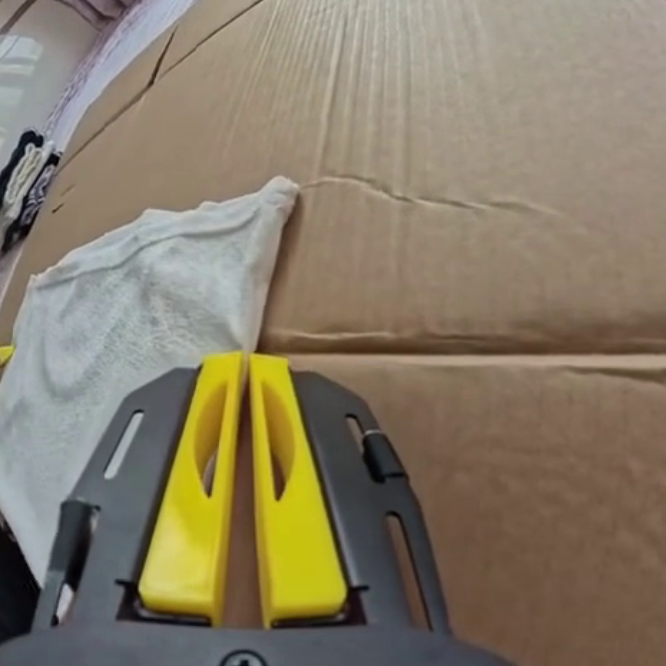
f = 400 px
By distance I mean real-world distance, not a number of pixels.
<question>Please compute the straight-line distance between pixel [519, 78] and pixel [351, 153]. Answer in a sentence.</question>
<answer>A string stretched from pixel [519, 78] to pixel [351, 153] would measure 253 mm.</answer>
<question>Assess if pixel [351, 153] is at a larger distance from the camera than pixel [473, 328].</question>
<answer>Yes</answer>
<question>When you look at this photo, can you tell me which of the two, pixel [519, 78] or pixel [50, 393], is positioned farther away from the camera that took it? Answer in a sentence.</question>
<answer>Of pixel [519, 78] and pixel [50, 393], the one farther from the camera is pixel [50, 393].</answer>
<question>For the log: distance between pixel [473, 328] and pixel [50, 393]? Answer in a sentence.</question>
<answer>The Euclidean distance from pixel [473, 328] to pixel [50, 393] measures 1042 mm.</answer>
